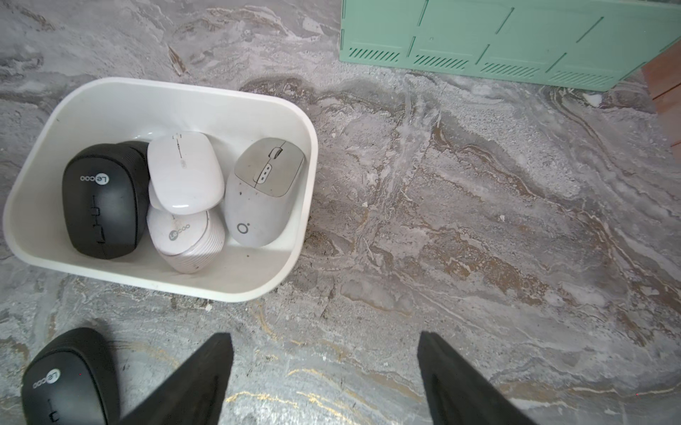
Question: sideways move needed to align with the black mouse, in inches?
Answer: left 7.8 inches

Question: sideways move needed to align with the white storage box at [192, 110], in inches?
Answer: left 5.6 inches

